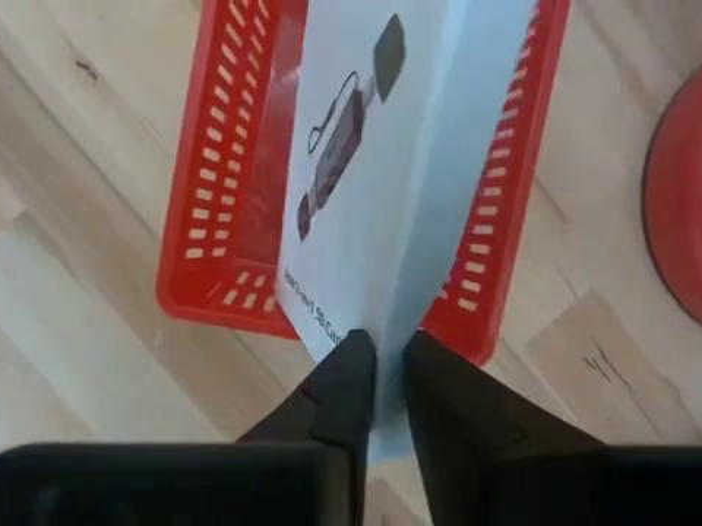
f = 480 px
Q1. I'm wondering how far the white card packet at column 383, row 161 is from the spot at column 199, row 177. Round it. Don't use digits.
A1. eight centimetres

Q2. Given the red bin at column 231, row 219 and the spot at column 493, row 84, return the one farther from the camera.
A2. the red bin at column 231, row 219

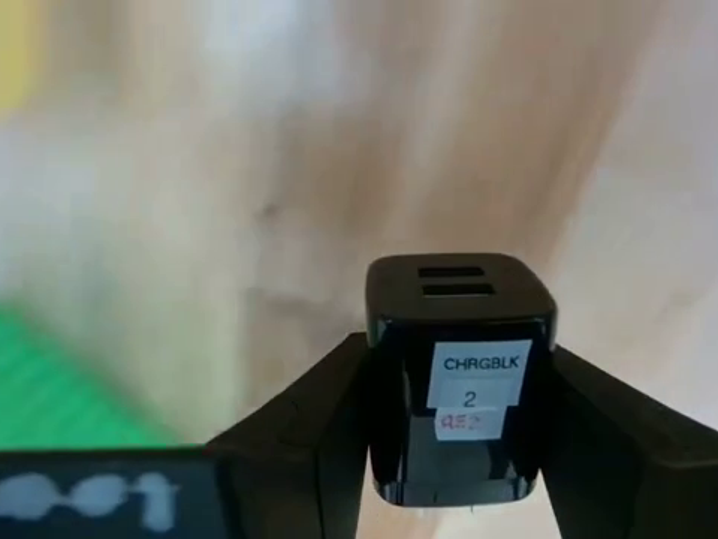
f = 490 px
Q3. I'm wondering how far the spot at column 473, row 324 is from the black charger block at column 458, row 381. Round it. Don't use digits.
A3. one centimetre

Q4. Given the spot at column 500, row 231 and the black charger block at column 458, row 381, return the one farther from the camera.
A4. the spot at column 500, row 231

